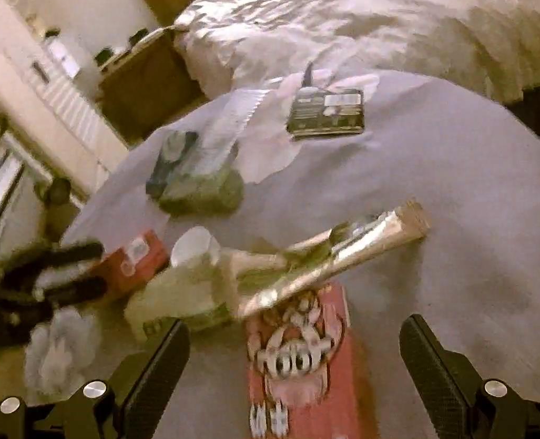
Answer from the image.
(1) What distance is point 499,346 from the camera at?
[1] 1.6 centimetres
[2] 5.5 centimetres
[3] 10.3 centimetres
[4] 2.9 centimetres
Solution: [3] 10.3 centimetres
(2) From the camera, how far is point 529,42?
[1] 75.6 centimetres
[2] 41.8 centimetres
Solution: [2] 41.8 centimetres
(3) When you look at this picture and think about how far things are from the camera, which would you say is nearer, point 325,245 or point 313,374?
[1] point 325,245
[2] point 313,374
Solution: [2] point 313,374
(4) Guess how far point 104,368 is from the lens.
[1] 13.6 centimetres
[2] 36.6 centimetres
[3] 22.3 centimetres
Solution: [3] 22.3 centimetres
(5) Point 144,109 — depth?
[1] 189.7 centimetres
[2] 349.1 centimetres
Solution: [1] 189.7 centimetres
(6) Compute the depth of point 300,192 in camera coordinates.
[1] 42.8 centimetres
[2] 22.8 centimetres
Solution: [2] 22.8 centimetres
